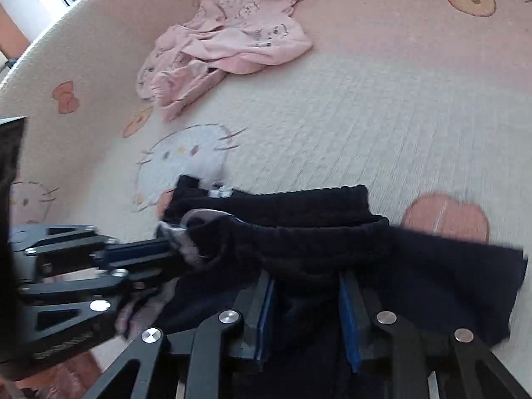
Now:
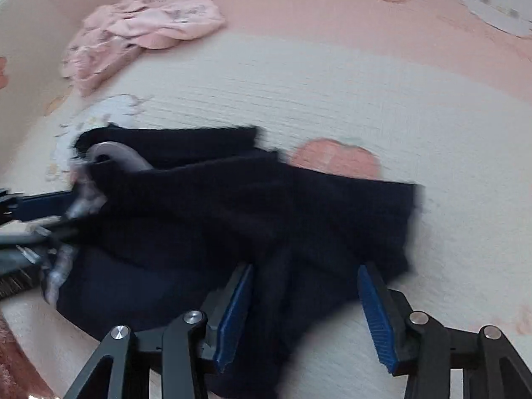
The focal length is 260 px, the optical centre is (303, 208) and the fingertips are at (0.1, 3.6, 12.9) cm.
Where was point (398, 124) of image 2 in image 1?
[499, 169]
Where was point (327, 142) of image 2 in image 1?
[439, 196]
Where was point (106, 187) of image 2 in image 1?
[203, 241]
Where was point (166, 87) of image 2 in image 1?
[259, 119]
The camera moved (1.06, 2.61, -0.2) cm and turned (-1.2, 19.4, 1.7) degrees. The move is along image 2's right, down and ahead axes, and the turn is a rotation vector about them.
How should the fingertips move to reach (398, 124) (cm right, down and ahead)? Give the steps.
In image 1: (499, 169)
Lens distortion: large, but it has little effect on this depth
Without the rotation = (499, 169) rotated by (1.2, -19.4, -1.7) degrees = (385, 166)
Parallax in y = 166 - 124 = 42 px
Pixels from centre = 166 - 208 = -42 px
Depth = (focal length * move down - pixels from centre * move ahead) / parallax = (260 * 2.61 - (-42) * (-0.2)) / 42 = (678.6 - 8.4) / 42 = 670.2 / 42 = 16.0 cm
Right of the camera ~ 6.4 cm
Down from the camera ~ -5.7 cm
Offset = (right, down, depth) - fingertips = (6.4, -5.7, 16.0) - (0.1, 3.6, 12.9) = (6.3, -9.3, 3.1) cm
Between the fingers? no
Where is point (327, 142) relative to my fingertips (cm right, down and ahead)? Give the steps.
In image 1: (439, 196)
Lens distortion: large, but it has little effect on this depth
Without the rotation = (439, 196) rotated by (1.2, -19.4, -1.7) degrees = (340, 190)
Parallax in y = 190 - 142 = 48 px
Pixels from centre = 190 - 208 = -18 px
Depth = (focal length * move down - pixels from centre * move ahead) / parallax = (260 * 2.61 - (-18) * (-0.2)) / 48 = (678.6 - 3.6) / 48 = 675 / 48 = 14.1 cm
Right of the camera = (x - centre x) * depth / focal length = (327 - 303) * 14.1 / 260 = 1.3 cm
Down from the camera = (y - centre y) * depth / focal length = (142 - 208) * 14.1 / 260 = -3.6 cm
Offset = (right, down, depth) - fingertips = (1.3, -3.6, 14.1) - (0.1, 3.6, 12.9) = (1.2, -7.2, 1.2) cm
Between the fingers? no
